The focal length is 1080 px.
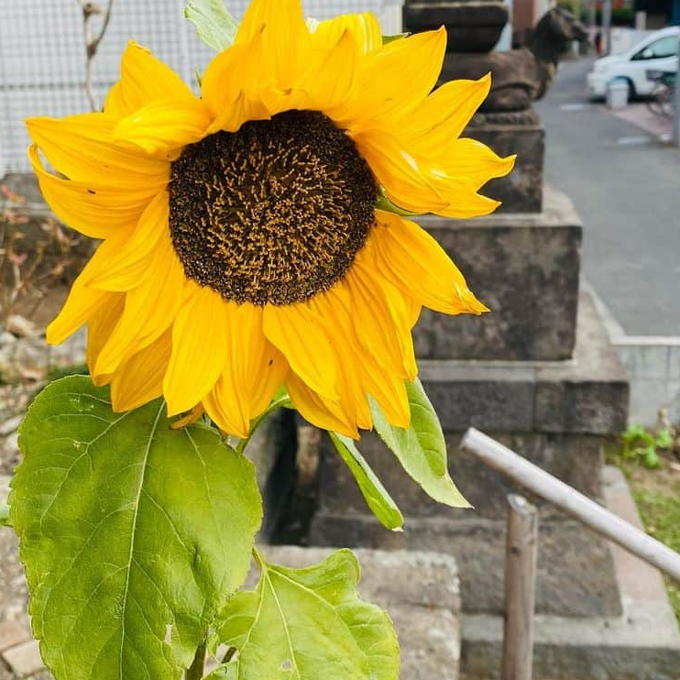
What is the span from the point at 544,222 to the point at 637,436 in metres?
2.34

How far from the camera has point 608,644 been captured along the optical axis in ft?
13.5

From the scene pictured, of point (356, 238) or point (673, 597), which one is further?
point (673, 597)

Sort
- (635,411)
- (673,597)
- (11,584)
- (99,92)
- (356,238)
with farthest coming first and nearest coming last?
1. (99,92)
2. (635,411)
3. (673,597)
4. (11,584)
5. (356,238)

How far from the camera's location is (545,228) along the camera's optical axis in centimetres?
419

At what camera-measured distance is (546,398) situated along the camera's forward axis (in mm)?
4255

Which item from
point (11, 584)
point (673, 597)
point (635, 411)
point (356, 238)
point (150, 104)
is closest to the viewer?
point (150, 104)

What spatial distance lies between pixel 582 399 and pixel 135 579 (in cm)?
349

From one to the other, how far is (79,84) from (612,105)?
19228 millimetres

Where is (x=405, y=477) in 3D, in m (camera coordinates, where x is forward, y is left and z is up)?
(4.52, -0.27, -0.58)

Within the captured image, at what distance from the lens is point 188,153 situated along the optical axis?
895 mm

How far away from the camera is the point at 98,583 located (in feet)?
3.09

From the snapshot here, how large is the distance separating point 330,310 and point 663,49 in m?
28.0

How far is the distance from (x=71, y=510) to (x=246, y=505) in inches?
6.1

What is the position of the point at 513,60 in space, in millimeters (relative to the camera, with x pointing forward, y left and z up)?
(4418, -718, 1153)

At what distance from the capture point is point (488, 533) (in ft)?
14.4

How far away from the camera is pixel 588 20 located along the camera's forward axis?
5580cm

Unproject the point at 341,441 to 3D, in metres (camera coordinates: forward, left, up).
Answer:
(1.17, 0.00, -0.11)

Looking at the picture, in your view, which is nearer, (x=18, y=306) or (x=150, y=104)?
(x=150, y=104)

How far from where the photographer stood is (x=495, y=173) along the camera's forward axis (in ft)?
3.21

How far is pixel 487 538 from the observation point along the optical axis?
4386mm

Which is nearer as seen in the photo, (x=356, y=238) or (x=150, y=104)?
(x=150, y=104)

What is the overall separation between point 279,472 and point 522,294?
1310 millimetres
